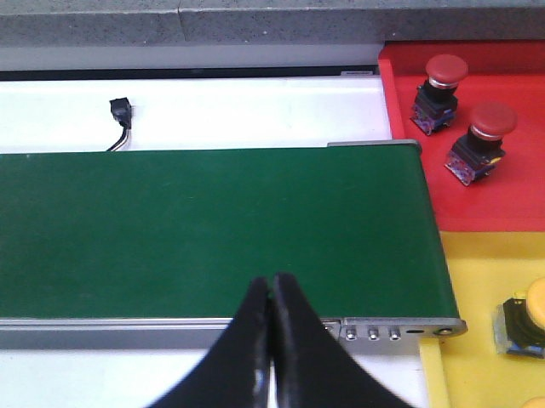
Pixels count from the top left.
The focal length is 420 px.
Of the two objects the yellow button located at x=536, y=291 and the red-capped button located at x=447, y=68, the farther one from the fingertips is the red-capped button.
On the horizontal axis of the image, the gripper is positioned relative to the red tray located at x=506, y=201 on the left.
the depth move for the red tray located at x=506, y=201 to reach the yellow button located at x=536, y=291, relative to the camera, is closer
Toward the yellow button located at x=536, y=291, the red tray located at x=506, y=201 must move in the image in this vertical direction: down.
